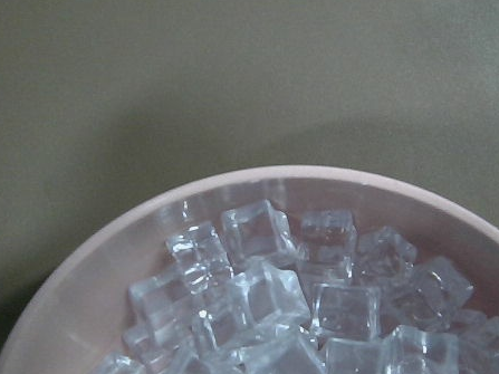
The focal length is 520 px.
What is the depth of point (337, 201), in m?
0.186
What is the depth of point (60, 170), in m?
0.249
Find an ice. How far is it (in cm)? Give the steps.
Location: (421, 358)
Opposite edges: (384, 363), (457, 363)
Apparent span = 457 - 384 = 73 px
Physical span ~ 2.7 cm
Depth = focal length * physical span / apparent span = 520 * 2.7 / 73 = 19.2 cm
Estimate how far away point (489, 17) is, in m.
0.239
